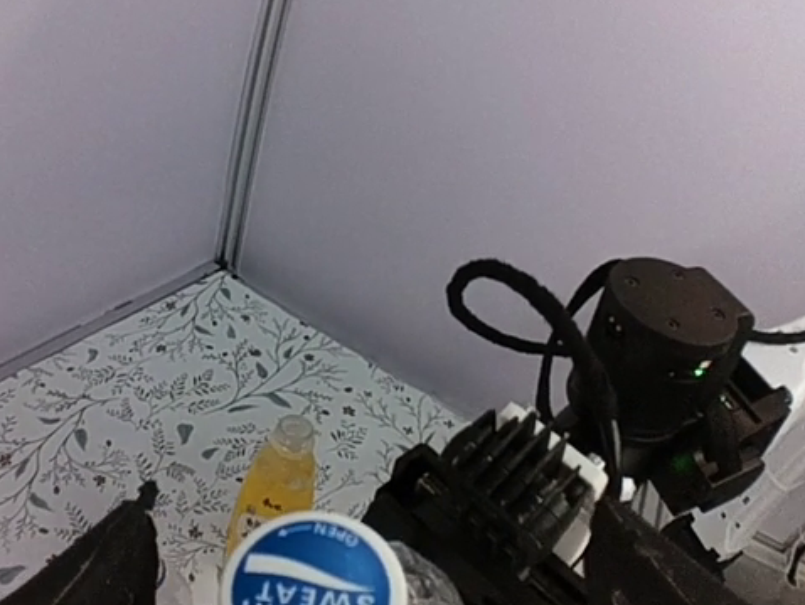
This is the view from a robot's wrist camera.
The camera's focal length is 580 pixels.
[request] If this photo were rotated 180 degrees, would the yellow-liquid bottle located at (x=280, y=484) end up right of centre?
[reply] yes
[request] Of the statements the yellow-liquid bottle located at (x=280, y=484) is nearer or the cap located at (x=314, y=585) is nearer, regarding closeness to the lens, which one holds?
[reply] the cap is nearer
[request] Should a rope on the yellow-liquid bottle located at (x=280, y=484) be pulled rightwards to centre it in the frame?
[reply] yes
